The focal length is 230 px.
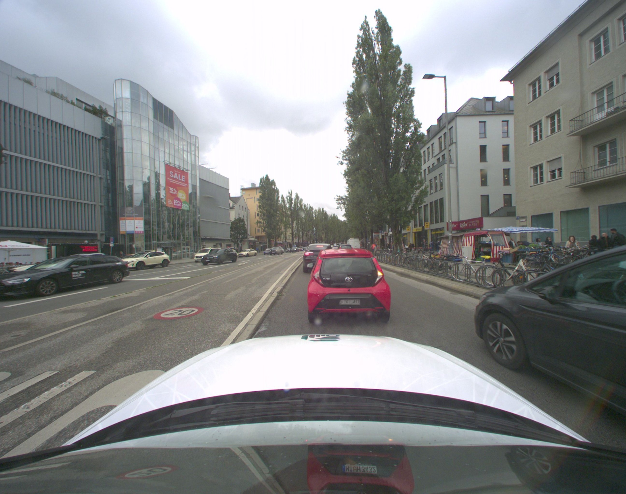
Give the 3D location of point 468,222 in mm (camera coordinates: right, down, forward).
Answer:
(19918, -3021, 30888)

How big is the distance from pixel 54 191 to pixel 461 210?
5262cm

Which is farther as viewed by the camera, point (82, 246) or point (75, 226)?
point (75, 226)

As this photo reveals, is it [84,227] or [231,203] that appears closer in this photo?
[84,227]

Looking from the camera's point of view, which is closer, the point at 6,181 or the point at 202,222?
the point at 6,181

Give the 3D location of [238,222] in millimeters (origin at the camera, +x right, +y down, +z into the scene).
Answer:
(-24016, -6835, 70825)

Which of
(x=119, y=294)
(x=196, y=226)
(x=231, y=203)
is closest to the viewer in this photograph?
(x=119, y=294)

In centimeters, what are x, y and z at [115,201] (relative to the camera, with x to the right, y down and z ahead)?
(-3070, -661, 3553)

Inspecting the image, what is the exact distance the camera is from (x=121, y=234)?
32.8 metres

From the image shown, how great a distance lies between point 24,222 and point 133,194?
1058 centimetres

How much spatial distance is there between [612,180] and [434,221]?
20568 mm

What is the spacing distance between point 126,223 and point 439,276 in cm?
3915

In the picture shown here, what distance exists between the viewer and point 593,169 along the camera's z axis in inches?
685

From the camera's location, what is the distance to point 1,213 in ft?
80.5

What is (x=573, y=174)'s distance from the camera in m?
18.5

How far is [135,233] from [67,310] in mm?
33408

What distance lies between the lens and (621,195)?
15578 millimetres

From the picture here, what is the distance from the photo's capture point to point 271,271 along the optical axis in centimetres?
1284

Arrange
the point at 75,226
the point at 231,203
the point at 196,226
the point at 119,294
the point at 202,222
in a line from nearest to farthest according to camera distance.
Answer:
the point at 119,294 < the point at 75,226 < the point at 196,226 < the point at 202,222 < the point at 231,203

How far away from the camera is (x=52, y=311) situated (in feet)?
18.8

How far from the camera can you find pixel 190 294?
7286 millimetres

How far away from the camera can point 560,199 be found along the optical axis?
19.5 meters

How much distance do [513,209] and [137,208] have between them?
49.7 metres
